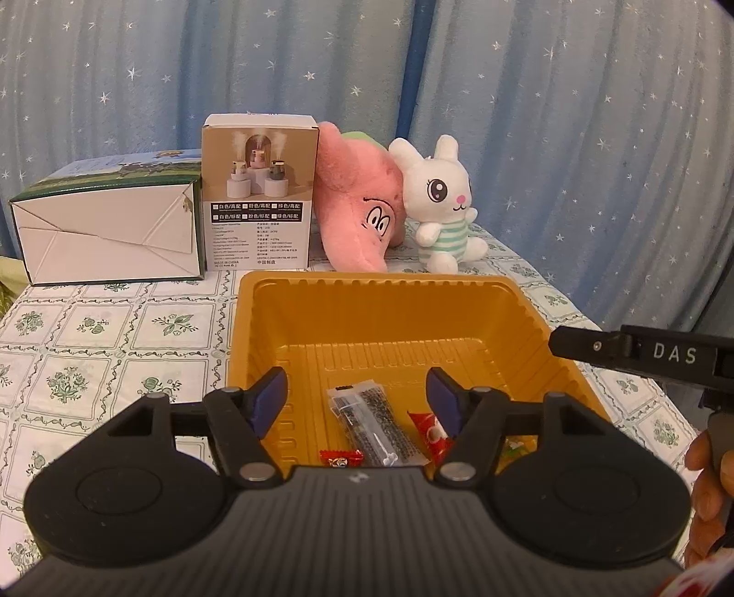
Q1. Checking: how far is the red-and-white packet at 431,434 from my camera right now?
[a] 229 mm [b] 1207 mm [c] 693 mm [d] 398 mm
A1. a

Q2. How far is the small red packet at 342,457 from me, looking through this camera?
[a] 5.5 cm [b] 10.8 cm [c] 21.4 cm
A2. c

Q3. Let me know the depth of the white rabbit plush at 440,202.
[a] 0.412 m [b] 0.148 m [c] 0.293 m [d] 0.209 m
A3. a

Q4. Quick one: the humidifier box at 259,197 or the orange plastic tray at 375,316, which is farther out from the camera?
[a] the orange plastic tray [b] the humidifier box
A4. b

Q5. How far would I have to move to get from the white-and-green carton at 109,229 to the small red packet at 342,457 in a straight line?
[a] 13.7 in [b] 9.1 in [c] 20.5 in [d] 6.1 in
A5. a

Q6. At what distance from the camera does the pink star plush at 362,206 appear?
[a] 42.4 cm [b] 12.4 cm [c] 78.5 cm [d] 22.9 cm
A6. a

